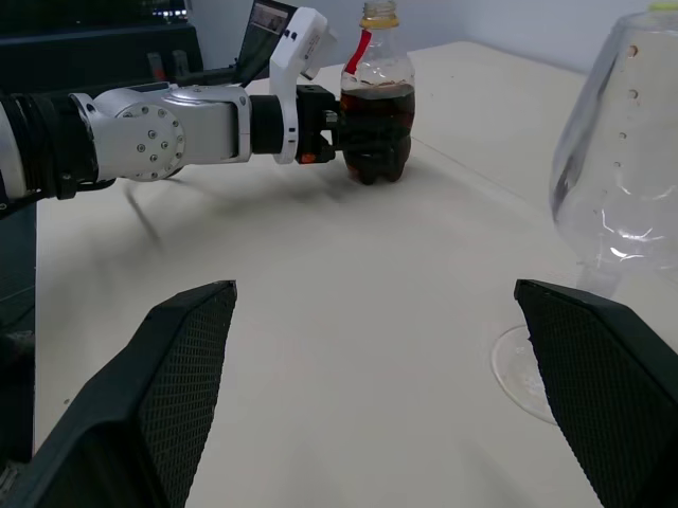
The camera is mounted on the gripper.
Pixel [284, 385] and the bottle at [376, 102]: which one is nearer to the camera? Tell me briefly. Pixel [284, 385] is closer.
How far is the bottle at [376, 102] from pixel [284, 385]? Answer in inches. Tell me briefly. Roughly 9.6 inches.
Estimate the extra distance from the camera to pixel [465, 472] compared with pixel [626, 435]. Answer in inches. Tell me briefly. It's 5.2 inches farther away.
pixel [478, 25] vs pixel [554, 413], which is further away
Tell me briefly. The more distant is pixel [478, 25].
How far is pixel [309, 169] from where the picture was taken? Answer in inches. Tell me briefly. Roughly 16.9 inches.
What's the straight distance from pixel [309, 169] over to pixel [554, 413]? Answer in inches. Tell me briefly. I'd say 14.5 inches.
Give an estimate of the distance between pixel [95, 310] and pixel [626, 435]. Answer in inches. Tell me briefly. About 12.1 inches.
Can you tell how far pixel [95, 310] is from the camera? Answer in inches. Tell me briefly. Estimated at 11.3 inches.
